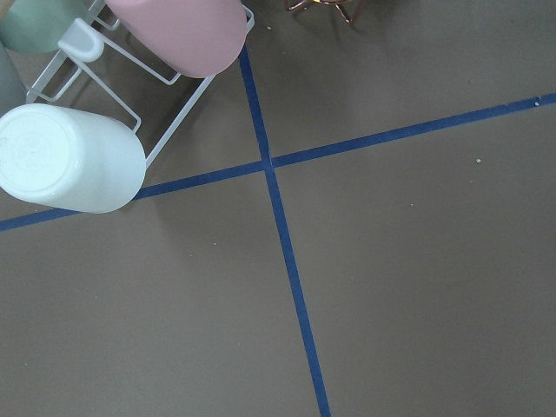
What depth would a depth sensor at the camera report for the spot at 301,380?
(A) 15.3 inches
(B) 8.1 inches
A
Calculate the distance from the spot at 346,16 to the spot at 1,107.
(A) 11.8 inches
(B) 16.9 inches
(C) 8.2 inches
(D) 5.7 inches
A
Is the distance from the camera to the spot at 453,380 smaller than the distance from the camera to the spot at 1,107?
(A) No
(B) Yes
A
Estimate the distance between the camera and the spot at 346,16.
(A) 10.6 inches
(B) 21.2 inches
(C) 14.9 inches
C
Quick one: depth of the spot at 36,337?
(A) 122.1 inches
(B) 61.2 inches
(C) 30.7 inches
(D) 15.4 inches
D
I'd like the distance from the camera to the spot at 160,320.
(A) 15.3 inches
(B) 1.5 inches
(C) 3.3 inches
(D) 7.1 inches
A
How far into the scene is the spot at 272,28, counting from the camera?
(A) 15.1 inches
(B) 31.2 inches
A
